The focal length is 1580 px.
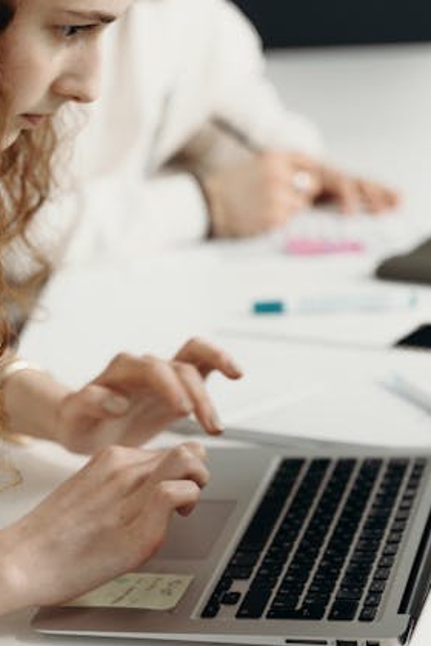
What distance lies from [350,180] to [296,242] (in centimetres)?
20

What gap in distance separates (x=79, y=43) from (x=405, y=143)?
136cm

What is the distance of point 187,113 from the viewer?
2335 mm

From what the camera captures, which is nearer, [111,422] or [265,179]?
[111,422]

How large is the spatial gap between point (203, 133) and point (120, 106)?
283mm

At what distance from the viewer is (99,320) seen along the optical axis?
1670 mm

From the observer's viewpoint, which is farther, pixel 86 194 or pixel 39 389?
pixel 86 194

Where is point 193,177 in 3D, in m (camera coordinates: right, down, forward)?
(-0.03, -0.19, 2.03)

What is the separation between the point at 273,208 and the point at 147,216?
170mm

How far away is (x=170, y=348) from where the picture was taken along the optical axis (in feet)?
5.22

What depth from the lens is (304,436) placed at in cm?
133

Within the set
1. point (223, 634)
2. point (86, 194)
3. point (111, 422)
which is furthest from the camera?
point (86, 194)

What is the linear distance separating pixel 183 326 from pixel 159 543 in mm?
658

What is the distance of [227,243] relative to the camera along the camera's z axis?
6.54ft

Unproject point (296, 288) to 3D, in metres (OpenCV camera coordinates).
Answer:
(0.09, -0.04, 1.78)

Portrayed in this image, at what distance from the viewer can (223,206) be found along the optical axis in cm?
199

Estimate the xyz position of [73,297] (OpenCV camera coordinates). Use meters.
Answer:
(-0.16, -0.03, 1.76)

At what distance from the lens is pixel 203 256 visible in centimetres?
194

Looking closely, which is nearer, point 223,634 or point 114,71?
point 223,634

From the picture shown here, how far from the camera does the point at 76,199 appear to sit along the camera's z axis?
189 cm

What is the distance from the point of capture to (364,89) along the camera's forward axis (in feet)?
9.08

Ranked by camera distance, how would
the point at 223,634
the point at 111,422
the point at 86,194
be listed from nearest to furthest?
the point at 223,634 → the point at 111,422 → the point at 86,194

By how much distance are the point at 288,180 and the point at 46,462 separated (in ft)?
2.80
